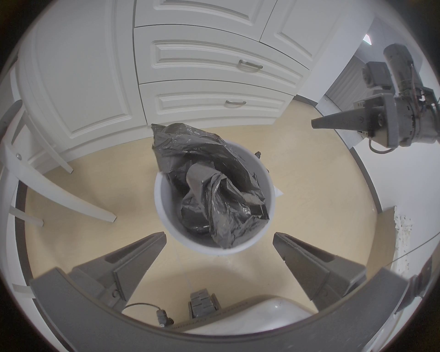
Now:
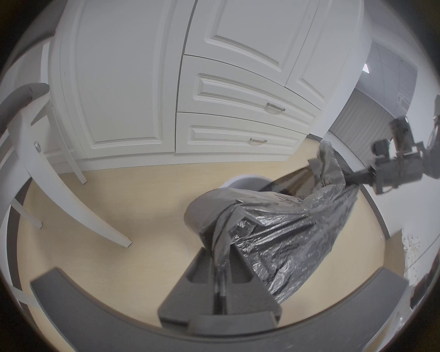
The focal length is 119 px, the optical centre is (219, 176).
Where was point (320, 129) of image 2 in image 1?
[314, 93]
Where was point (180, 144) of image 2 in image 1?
[150, 116]
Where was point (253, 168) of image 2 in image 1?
[234, 132]
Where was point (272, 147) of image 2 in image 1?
[253, 110]
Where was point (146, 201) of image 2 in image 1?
[125, 177]
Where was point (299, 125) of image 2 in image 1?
[283, 85]
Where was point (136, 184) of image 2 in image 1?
[115, 162]
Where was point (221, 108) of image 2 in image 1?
[186, 72]
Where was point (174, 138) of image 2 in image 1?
[143, 111]
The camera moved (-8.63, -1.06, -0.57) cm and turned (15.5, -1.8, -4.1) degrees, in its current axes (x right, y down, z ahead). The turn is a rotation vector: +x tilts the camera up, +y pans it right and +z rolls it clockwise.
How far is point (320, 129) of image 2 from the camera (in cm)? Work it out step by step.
In image 1: (314, 93)
Lens distortion: too large to triangulate
Estimated depth: about 156.2 cm
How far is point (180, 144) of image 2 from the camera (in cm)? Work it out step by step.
In image 1: (150, 116)
Lens distortion: too large to triangulate
Estimated depth: about 46.9 cm
